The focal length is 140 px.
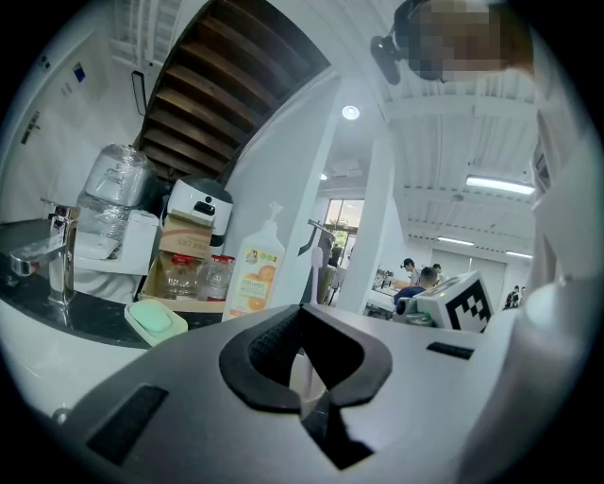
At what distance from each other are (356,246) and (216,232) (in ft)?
4.158

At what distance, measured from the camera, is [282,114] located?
137.8cm

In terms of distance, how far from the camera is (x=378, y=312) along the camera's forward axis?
4.306ft

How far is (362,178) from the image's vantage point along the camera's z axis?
2806 mm

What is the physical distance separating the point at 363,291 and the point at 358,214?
2665 millimetres

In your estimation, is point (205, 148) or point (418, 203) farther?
point (418, 203)

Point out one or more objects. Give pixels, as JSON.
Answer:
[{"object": "white cup", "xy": [307, 373]}]

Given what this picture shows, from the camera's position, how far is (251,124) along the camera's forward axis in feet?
4.171

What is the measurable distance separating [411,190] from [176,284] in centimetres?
371.9

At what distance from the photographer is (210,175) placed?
1696 millimetres

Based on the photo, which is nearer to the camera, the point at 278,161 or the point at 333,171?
the point at 278,161

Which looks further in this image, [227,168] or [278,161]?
[227,168]

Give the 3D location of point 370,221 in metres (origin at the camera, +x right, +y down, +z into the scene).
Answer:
(0.674, -0.179, 1.307)

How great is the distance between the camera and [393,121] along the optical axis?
1.304 metres

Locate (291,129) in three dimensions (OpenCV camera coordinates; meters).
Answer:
(-0.094, -0.998, 1.100)

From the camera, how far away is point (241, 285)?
0.278m

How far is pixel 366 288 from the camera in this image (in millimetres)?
1180

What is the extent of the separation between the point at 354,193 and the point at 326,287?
256.6 cm
